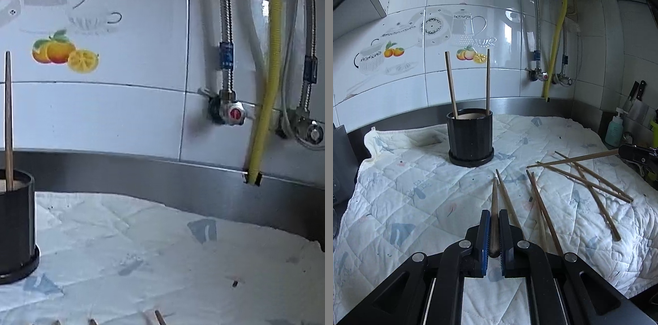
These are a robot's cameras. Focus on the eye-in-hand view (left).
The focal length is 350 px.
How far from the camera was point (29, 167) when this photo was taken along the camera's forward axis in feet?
1.67

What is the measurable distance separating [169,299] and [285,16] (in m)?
0.47

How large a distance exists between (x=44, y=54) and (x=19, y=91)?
71 millimetres

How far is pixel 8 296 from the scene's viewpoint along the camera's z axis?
31.8 centimetres

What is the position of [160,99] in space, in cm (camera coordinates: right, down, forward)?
(0.1, -9.8, 53.9)

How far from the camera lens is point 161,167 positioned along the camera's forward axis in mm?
535

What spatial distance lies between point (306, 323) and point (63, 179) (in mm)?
398

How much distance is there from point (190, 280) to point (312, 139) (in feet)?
0.92

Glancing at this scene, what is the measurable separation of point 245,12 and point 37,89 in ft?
1.17

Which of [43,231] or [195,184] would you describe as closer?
[43,231]

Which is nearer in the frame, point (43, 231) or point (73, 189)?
point (43, 231)

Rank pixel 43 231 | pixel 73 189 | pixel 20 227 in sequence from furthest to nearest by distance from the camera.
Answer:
pixel 73 189 > pixel 43 231 > pixel 20 227

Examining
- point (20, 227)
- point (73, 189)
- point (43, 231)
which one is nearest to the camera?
point (20, 227)

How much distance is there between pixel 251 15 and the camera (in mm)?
525

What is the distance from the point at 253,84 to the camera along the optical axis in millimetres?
550

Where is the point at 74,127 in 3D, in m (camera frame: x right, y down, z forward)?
(-0.133, -0.056, 0.531)

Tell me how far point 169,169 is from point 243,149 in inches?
5.32

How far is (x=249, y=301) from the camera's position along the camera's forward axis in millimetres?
386

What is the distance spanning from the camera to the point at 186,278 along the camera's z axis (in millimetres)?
416

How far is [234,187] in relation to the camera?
0.55 meters

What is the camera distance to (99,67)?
1.697 feet

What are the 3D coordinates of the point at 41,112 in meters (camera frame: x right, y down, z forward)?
(-0.181, -0.084, 0.519)

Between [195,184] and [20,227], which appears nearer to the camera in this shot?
[20,227]
